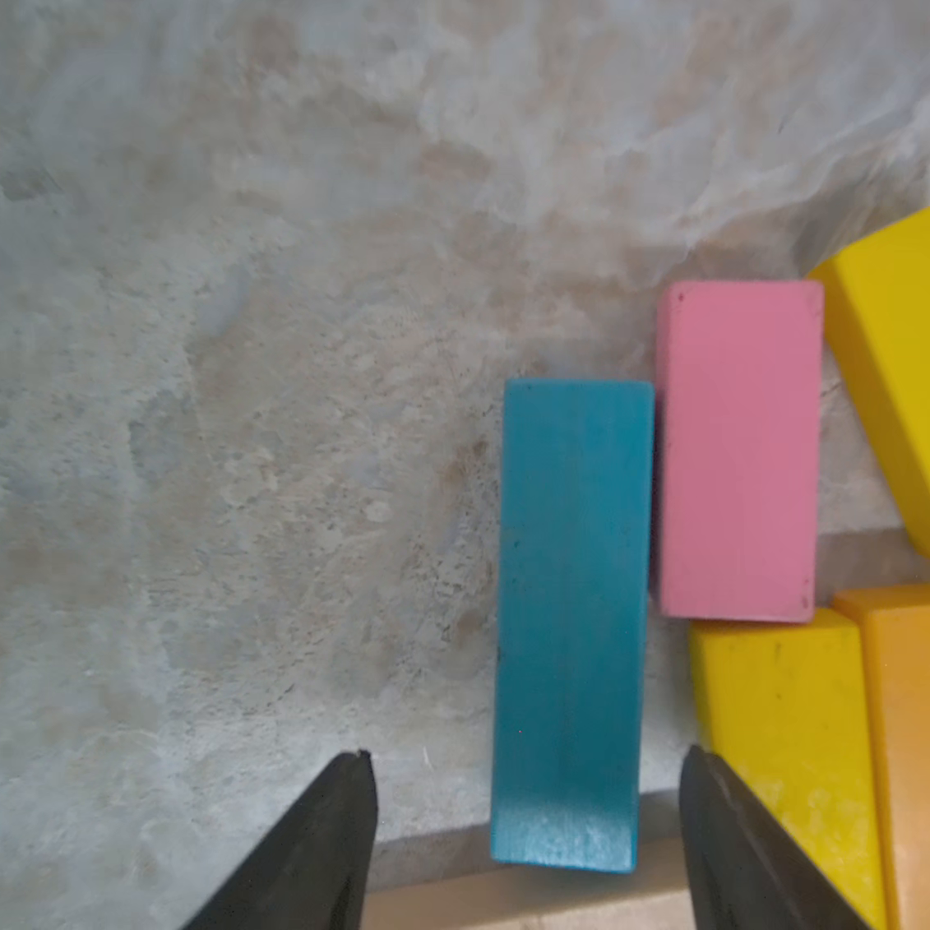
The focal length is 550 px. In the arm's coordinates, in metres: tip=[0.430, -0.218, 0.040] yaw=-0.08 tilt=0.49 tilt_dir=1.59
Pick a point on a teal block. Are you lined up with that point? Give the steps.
Teal block: pixel (571, 626)
Where the gripper would land: (533, 742)
Gap right in the image ≈ 0.007 m
Gap up in the image ≈ 0.022 m
Image right, in the arm's axes = (cos(yaw), sin(yaw)) = (cos(-0.08), sin(-0.08)) = (0.997, -0.080)
Image up, in the arm's axes = (-sin(yaw), cos(yaw)) = (0.080, 0.997)
Move = gap right * image right + gap up * image up = 0.007 * (0.997, -0.080) + 0.022 * (0.080, 0.997) = (0.009, 0.021) m
Target = tip + move = (0.430, -0.218) + (0.009, 0.021) = (0.439, -0.197) m
Length of the move = sqrt(0.009^2 + 0.021^2) = 0.023 m
Lined up (within 0.02 m)? 0.023 >= 0.02, so no
